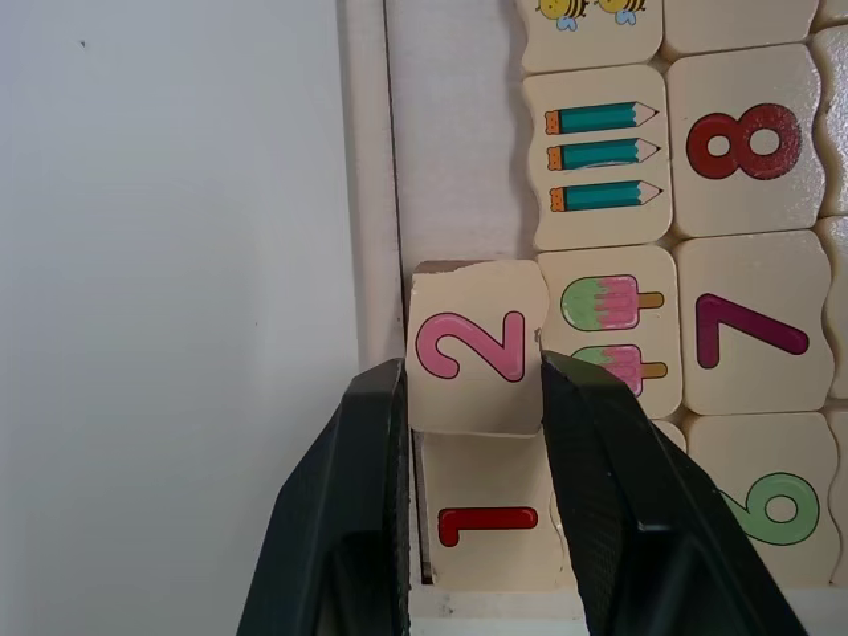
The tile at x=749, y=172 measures 1 in across.
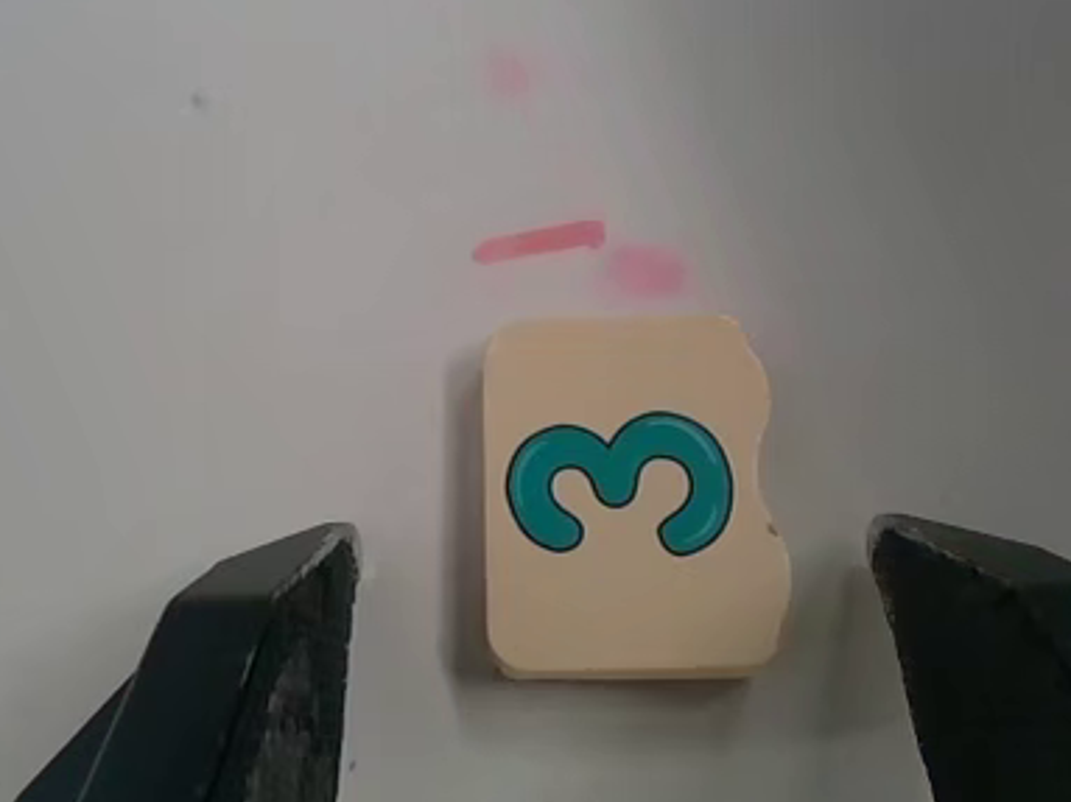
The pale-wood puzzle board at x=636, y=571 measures 1 in across.
